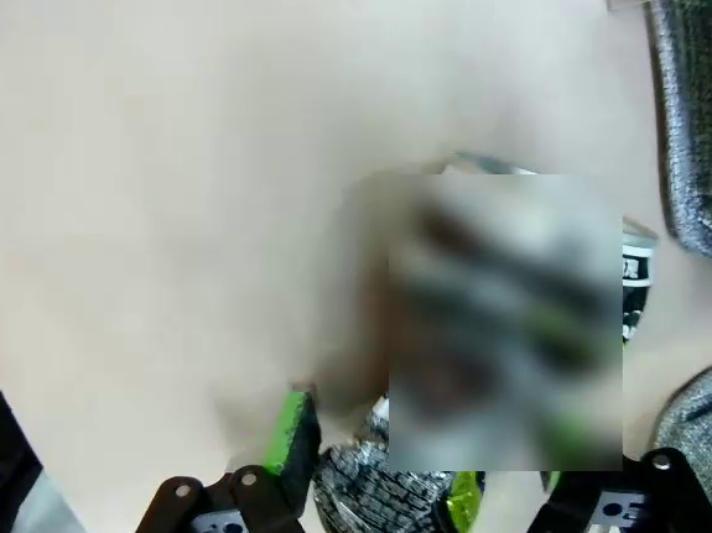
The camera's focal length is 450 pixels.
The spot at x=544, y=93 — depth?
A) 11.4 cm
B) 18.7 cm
A) 11.4 cm

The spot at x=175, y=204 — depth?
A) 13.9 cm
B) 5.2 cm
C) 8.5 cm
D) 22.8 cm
A) 13.9 cm

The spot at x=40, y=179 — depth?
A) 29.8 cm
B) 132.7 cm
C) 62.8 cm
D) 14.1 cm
D) 14.1 cm

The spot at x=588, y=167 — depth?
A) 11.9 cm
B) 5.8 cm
A) 11.9 cm

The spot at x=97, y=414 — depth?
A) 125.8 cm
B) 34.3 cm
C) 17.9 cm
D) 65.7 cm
C) 17.9 cm

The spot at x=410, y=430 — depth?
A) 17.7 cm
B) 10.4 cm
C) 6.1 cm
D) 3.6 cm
B) 10.4 cm

